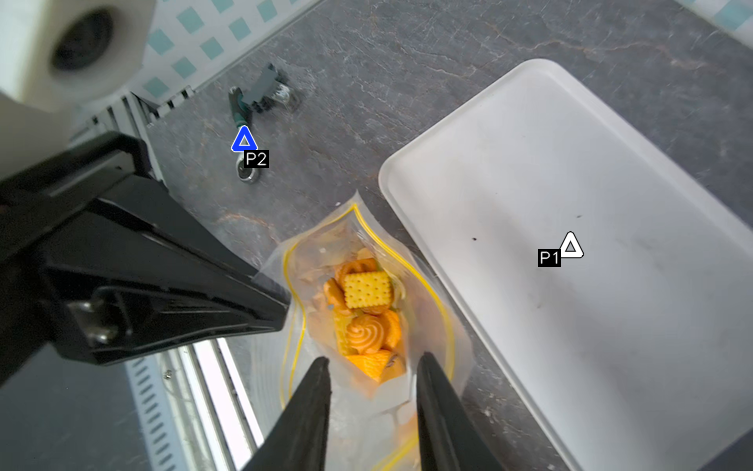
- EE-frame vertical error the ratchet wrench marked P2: 1.0 inches up
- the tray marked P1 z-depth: 11.4 inches
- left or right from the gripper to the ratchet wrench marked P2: left
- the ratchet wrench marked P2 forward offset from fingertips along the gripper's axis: 13.0 inches
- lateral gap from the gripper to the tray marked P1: 8.6 inches to the right
